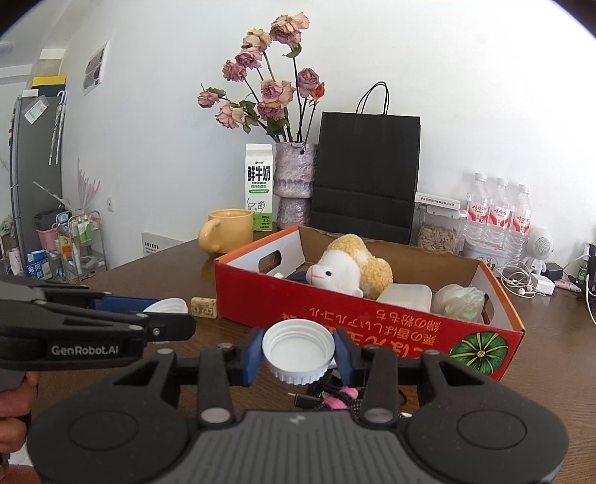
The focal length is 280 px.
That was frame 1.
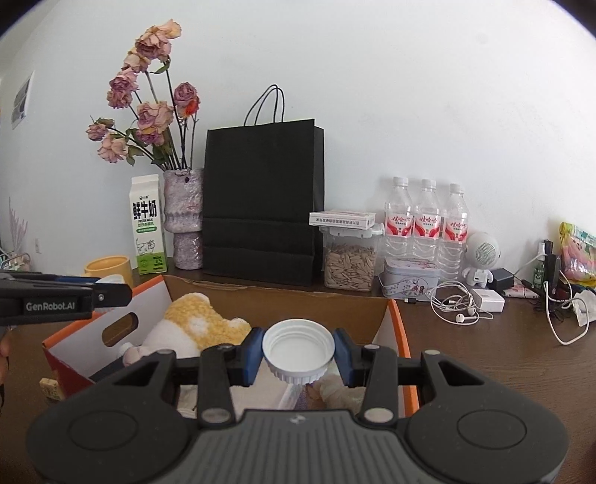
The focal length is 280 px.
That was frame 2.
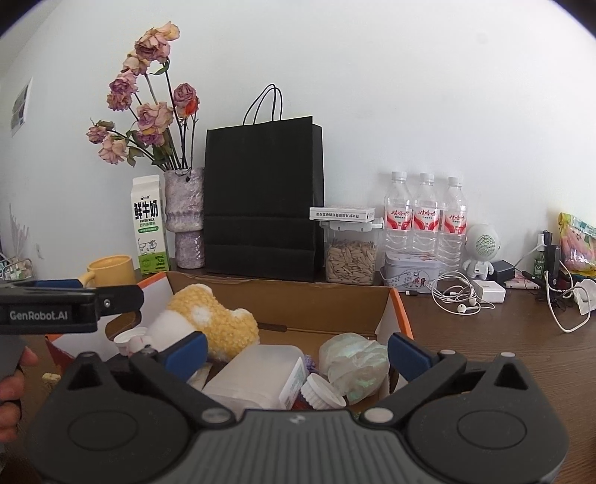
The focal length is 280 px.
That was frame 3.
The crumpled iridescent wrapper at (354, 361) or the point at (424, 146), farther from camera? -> The point at (424, 146) sits farther back.
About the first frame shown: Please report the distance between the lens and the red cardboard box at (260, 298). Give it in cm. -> Roughly 28.5 cm.
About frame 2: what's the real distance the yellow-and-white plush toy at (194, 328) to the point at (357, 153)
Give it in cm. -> Best guess: 50.3 cm.
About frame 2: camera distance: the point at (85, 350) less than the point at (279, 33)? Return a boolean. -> True
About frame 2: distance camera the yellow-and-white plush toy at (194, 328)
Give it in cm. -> Looks like 24.0 cm.
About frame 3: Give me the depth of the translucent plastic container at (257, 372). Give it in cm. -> Approximately 20.7 cm.
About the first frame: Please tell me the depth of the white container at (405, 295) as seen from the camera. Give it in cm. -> Roughly 29.1 cm.
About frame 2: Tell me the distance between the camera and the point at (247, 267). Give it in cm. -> 58.2 cm.
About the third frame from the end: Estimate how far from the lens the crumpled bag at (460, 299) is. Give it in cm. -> 28.7 cm, roughly.
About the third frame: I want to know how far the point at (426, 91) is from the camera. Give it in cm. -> Depth: 48.3 cm.
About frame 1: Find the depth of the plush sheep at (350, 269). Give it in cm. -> Approximately 31.4 cm.
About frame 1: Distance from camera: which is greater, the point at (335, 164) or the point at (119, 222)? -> The point at (119, 222), it's more distant.
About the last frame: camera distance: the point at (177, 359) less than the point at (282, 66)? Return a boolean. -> True
